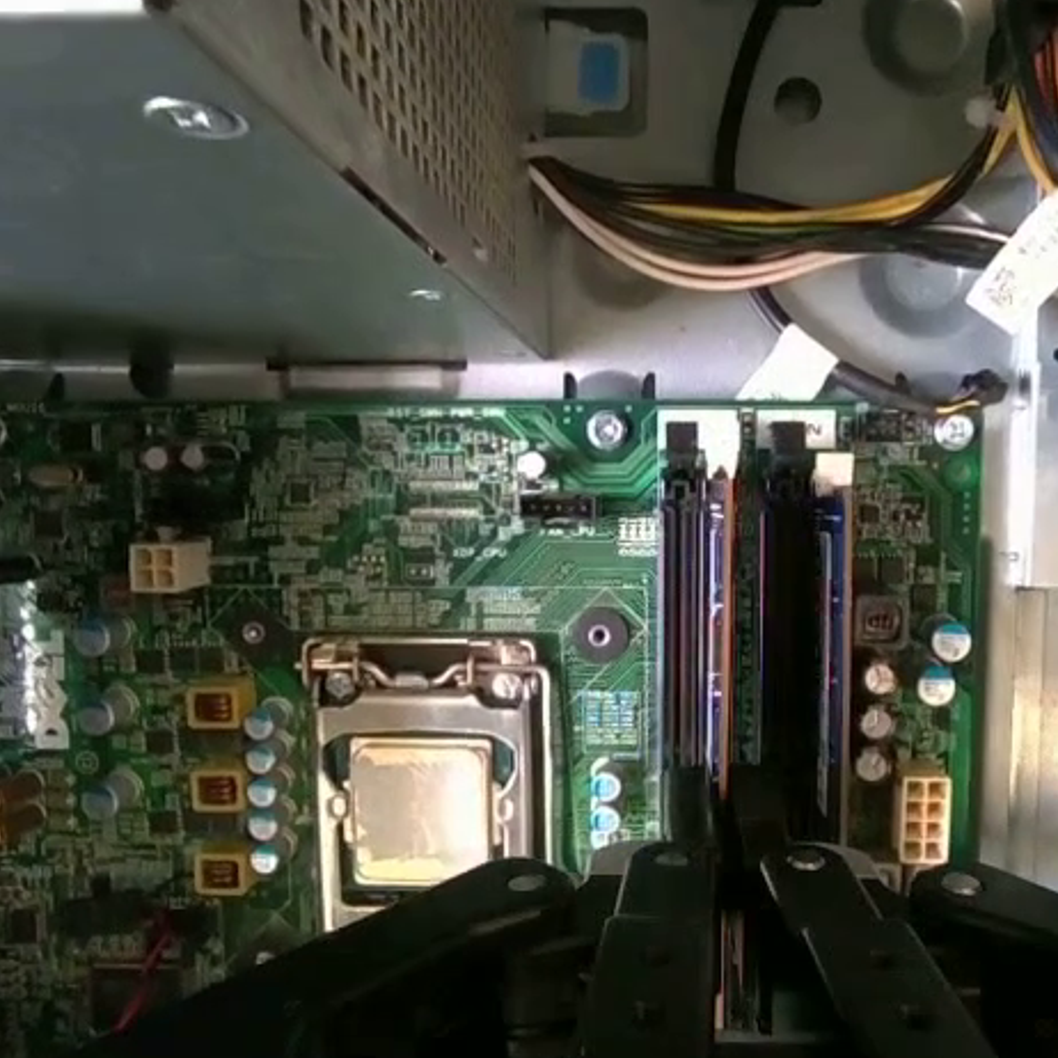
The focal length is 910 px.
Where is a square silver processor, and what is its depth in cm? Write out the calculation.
Pixel: (417, 788)
Endpoints: (351, 812), (493, 812)
Size in pixels = 493 - 351 = 142 px
Physical size ~ 3.0 cm
Distance = focal length * physical size / size in pixels = 910 * 3.0 / 142 = 19.2 cm
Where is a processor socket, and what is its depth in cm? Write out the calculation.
Pixel: (433, 738)
Endpoints: (316, 785), (547, 768)
Size in pixels = sqrt((547 - 316)**2 + (785 - 768)**2) = 232 px
Physical size ~ 4.9 cm
Distance = focal length * physical size / size in pixels = 910 * 4.9 / 232 = 19.2 cm
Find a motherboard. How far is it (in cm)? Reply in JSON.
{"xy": [275, 667], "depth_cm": 19.5}
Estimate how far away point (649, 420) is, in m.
0.19
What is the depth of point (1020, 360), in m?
0.19
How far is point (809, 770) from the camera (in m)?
0.17
